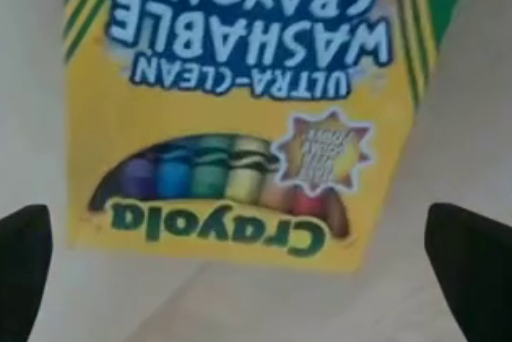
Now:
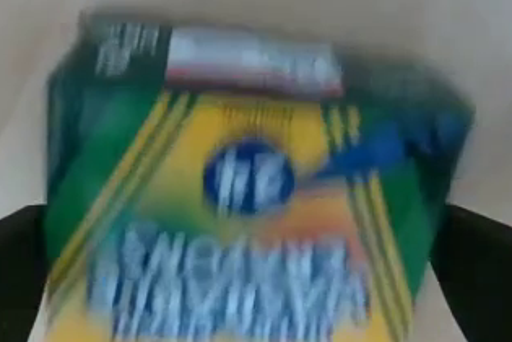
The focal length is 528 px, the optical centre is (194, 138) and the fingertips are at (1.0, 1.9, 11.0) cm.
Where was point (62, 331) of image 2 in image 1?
[79, 74]
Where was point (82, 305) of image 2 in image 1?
[100, 45]
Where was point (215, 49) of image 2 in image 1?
out of view
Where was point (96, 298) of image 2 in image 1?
[115, 38]
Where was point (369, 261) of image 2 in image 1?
[397, 1]
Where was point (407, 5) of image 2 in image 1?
out of view
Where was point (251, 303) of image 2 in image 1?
[272, 50]
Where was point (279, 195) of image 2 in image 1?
out of view
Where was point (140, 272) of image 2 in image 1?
[161, 9]
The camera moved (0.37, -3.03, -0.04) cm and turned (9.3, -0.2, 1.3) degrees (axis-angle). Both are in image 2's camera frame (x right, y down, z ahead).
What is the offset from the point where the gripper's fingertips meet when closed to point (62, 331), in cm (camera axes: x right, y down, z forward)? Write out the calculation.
In image 1: (79, 74)
Lens distortion: small
Corrected for the turn = (79, 74) rotated by (-9.3, 0.2, -1.3) degrees = (81, 163)
Shift in y = 163 − 331 = -168 px
Pixels from centre = 163 − 138 = 25 px
Depth = (focal length × move down − pixels from centre × move ahead) / shift = (528 × (-3.03) − 25 × (-0.04)) / (-168) = (-1599.84 − (-1)) / (-168) = -1598.84 / (-168) = 9.5 cm
Right of the camera = (x − centre x) × depth / focal length = (62 − 194) × 9.5 / 528 = -2.4 cm
Down from the camera = (y − centre y) × depth / focal length = (331 − 138) × 9.5 / 528 = 3.5 cm
From the fingertips = (right, down, depth) − fingertips = (-2.4, 3.5, 9.5) − (1.0, 1.9, 11.0) = (-3.4, 1.6, -1.5) cm
Would the fingertips close on that exact spot? maybe
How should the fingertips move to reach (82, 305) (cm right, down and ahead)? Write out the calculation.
In image 1: (100, 45)
Lens distortion: small
Corrected for the turn = (100, 45) rotated by (-9.3, 0.2, -1.3) degrees = (102, 134)
Shift in y = 134 − 305 = -171 px
Pixels from centre = 134 − 138 = -4 px
Depth = (focal length × move down − pixels from centre × move ahead) / shift = (528 × (-3.03) − (-4) × (-0.04)) / (-171) = (-1599.84 − 0.16) / (-171) = -1600 / (-171) = 9.4 cm
Right of the camera = (x − centre x) × depth / focal length = (82 − 194) × 9.4 / 528 = -2.0 cm
Down from the camera = (y − centre y) × depth / focal length = (305 − 138) × 9.4 / 528 = 3.0 cm
From the fingertips = (right, down, depth) − fingertips = (-2.0, 3.0, 9.4) − (1.0, 1.9, 11.0) = (-3.0, 1.1, -1.6) cm
Would the fingertips close on that exact spot? maybe
